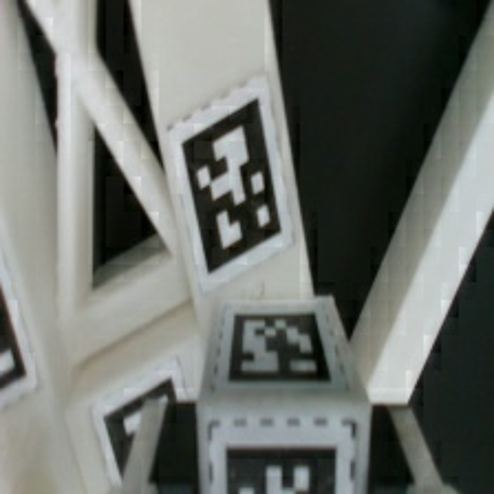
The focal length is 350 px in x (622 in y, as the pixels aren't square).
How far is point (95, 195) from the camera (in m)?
0.187
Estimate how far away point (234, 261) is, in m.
0.138
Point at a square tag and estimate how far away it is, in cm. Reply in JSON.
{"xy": [232, 190], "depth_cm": 13.5}
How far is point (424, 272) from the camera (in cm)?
16.9
